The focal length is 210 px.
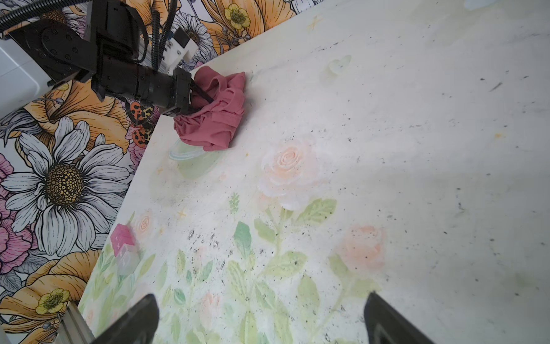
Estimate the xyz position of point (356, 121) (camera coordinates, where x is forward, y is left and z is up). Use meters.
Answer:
(0.282, -0.104, 0.059)

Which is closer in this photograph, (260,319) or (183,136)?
(260,319)

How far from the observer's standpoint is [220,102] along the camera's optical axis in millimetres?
389

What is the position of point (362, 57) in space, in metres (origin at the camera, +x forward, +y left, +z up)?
(0.322, -0.125, 0.154)

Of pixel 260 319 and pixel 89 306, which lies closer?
pixel 260 319

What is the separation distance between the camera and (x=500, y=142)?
7.86 inches

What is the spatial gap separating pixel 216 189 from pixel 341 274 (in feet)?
0.81

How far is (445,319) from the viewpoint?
16.8 cm

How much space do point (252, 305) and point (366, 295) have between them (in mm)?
133

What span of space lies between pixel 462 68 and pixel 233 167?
31.9 centimetres

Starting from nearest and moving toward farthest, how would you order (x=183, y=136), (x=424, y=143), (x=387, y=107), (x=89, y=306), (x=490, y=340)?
1. (x=490, y=340)
2. (x=424, y=143)
3. (x=387, y=107)
4. (x=183, y=136)
5. (x=89, y=306)

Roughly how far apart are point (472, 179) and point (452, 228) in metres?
0.04

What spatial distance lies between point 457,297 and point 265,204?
0.21 metres

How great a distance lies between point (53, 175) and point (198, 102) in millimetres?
454

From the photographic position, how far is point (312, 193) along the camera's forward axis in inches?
10.70

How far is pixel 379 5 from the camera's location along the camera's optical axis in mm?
347

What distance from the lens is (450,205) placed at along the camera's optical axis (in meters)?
0.20

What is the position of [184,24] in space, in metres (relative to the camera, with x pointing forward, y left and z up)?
(0.588, 0.255, 0.383)

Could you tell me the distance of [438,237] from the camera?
0.19 meters

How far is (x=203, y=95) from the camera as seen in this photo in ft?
1.32

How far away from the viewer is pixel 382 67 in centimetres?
29.7

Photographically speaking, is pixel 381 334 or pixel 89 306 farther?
pixel 89 306

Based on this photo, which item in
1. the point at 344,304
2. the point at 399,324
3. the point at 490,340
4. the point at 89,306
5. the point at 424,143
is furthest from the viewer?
the point at 89,306
